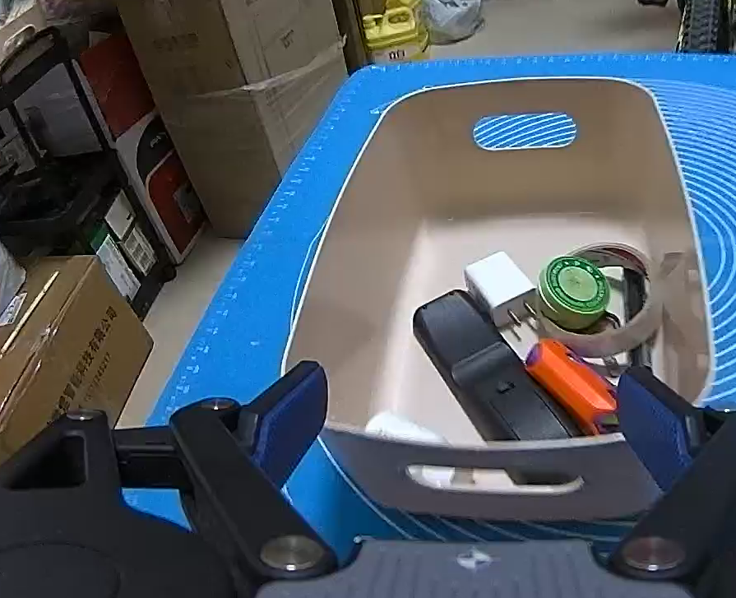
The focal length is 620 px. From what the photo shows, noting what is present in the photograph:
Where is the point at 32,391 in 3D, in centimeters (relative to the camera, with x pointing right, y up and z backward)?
(-54.6, -15.9, -88.1)

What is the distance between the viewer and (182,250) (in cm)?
135.3

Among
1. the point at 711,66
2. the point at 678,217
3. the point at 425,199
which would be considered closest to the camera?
the point at 678,217

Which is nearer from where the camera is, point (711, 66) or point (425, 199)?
point (425, 199)

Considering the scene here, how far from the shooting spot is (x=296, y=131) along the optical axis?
1189 millimetres

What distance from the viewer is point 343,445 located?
27.8 cm

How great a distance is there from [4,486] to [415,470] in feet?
0.785

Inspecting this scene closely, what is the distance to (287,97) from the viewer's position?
3.752 feet

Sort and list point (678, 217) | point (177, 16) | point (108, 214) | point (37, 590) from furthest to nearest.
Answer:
point (108, 214), point (177, 16), point (678, 217), point (37, 590)

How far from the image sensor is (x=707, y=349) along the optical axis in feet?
0.773

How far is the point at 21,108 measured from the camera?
1.103m

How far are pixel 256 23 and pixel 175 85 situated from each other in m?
0.202

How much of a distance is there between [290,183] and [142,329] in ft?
2.218

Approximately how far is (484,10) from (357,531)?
2017 millimetres

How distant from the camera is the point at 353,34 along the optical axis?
1395mm

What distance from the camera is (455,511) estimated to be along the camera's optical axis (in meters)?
0.315

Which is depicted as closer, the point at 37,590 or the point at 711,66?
the point at 37,590

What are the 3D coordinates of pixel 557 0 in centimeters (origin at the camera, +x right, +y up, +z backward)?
(64.2, 104.7, -189.9)

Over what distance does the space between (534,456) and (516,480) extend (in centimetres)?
7.0

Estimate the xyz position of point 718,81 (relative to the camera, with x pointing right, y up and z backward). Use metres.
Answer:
(0.383, 0.237, -0.567)

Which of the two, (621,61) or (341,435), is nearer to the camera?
(341,435)

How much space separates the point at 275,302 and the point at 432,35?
5.066ft

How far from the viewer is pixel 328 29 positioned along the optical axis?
126.5cm
